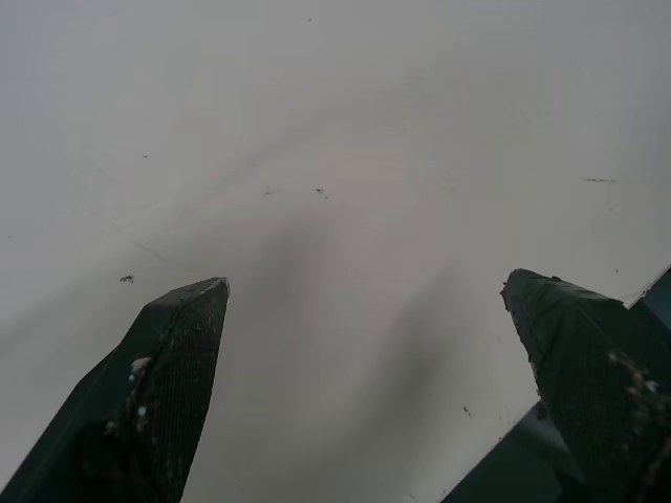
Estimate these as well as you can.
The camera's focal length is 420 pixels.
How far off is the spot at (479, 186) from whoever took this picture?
16.0 cm

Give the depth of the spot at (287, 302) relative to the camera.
13.7 cm

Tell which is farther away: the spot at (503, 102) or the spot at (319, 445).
The spot at (503, 102)

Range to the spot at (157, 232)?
13.7 cm

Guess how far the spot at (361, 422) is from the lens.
13.1 cm

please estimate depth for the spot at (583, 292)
7.9 cm

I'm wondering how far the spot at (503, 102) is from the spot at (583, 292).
11.9 cm

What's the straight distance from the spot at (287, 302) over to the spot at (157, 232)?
4.9 cm

